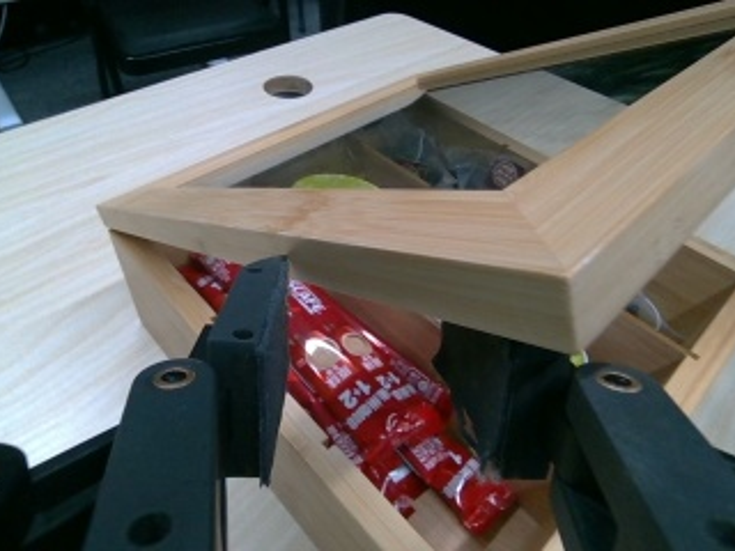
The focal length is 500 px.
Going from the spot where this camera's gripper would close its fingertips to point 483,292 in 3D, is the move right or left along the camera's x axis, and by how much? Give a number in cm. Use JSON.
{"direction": "right", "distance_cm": 1.7}

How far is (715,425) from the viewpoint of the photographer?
0.918ft

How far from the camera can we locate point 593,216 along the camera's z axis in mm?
77

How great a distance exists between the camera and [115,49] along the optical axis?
3.322 ft

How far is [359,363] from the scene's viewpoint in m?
0.22

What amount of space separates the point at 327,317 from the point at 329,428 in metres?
0.06

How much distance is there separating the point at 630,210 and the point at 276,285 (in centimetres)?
5.8

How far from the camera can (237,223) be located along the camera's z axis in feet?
0.44

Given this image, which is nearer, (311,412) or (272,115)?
(311,412)

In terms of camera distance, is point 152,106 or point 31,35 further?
point 31,35

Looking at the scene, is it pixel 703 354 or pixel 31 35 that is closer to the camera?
pixel 703 354

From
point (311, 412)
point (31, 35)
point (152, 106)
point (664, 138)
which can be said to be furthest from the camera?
point (31, 35)

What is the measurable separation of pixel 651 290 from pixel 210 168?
0.25 meters

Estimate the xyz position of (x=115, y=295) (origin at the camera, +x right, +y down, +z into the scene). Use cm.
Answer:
(-15.6, 1.2, 29.6)

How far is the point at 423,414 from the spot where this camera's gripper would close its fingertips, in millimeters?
113

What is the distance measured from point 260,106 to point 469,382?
1.415ft

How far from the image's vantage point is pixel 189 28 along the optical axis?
1.07 meters

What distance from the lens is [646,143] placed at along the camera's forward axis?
0.10m

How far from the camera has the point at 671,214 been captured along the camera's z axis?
0.267 ft

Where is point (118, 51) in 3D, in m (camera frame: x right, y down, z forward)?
(-0.529, -0.475, 1.011)

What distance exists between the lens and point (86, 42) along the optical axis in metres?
1.92

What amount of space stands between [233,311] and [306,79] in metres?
0.48

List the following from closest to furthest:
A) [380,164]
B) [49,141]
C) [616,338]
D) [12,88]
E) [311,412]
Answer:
[311,412] → [616,338] → [380,164] → [49,141] → [12,88]

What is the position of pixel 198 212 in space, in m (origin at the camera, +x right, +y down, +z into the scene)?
(-0.059, -0.022, 0.169)

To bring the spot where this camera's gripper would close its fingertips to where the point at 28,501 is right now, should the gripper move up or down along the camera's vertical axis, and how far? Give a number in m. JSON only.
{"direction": "down", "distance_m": 0.020}

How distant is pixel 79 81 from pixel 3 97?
0.865 ft

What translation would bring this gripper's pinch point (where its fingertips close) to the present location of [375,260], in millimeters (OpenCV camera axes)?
(1, -10, -27)
